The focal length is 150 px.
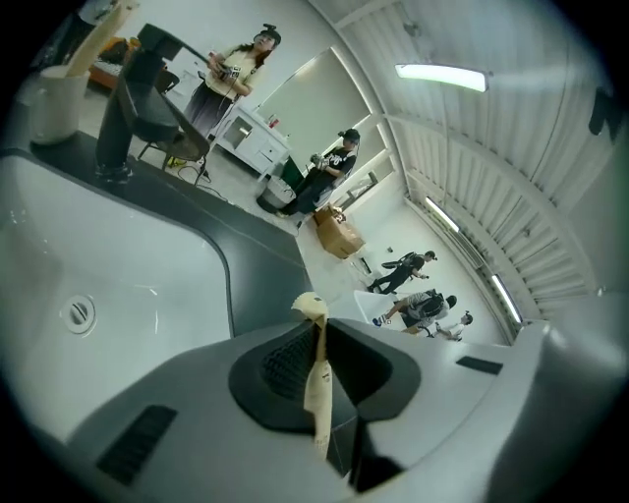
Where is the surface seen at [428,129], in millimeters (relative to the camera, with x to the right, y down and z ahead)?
(1784, -1913, 1664)

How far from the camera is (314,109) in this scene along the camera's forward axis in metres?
2.126

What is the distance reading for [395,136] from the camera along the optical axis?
261.6 cm

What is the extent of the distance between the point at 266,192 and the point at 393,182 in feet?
12.652

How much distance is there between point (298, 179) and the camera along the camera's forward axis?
7.647 ft

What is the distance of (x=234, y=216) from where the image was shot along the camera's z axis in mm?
268

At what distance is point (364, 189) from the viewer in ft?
13.860

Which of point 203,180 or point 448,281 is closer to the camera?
point 203,180

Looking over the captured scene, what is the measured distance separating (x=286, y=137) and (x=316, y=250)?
2.039 meters

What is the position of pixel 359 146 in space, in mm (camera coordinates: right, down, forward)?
(974, -2347, 2998)

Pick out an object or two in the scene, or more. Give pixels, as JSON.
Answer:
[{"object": "thin cream toothbrush", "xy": [314, 382]}]

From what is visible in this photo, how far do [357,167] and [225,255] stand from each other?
157.30 inches

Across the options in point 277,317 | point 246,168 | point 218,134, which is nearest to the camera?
point 277,317

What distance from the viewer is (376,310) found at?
1.785 m

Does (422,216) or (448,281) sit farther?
(422,216)

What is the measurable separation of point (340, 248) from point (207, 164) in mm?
2610

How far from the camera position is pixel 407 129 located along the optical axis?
2.341 metres

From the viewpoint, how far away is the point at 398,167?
11.836ft
